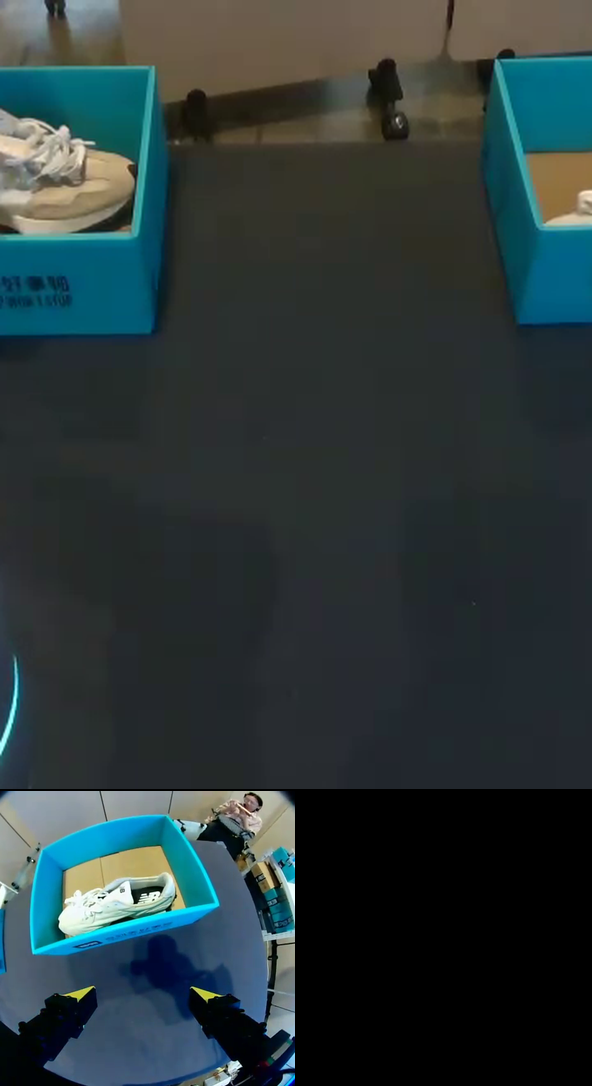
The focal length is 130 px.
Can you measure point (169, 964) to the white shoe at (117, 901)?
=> Roughly 8.0 inches
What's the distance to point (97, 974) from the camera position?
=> Roughly 12.5 inches
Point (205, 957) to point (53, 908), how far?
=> Roughly 17.5 inches
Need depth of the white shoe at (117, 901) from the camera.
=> Roughly 8.6 inches
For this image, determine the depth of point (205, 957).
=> Roughly 13.2 inches
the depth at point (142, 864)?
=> Roughly 14.0 inches
